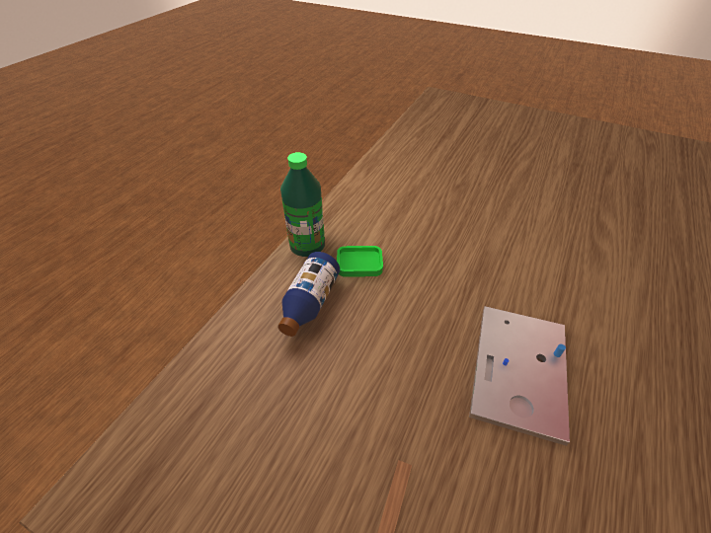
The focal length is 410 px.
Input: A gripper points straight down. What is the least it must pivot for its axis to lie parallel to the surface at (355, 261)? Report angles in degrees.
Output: 90°
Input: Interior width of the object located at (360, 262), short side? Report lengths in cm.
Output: 5.6 centimeters
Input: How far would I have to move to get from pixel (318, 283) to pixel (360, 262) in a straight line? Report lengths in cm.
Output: 13.0 centimeters
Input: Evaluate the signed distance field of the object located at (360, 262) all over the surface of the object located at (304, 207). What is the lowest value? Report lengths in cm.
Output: 3.3 centimeters
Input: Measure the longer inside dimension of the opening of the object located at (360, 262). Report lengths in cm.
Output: 7.5 centimeters
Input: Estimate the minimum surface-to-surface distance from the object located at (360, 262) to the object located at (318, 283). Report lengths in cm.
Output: 1.1 centimeters
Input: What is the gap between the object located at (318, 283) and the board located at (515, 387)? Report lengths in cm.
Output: 25.0 centimeters
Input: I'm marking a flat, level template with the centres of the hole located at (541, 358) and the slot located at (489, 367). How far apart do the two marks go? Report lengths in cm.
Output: 8.2 centimeters
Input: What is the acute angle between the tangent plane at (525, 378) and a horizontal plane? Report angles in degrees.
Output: 0°
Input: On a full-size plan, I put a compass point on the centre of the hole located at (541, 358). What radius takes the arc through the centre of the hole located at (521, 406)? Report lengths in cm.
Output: 9.0 centimeters
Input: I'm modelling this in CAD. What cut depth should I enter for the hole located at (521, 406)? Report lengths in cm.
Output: 0.6 centimeters
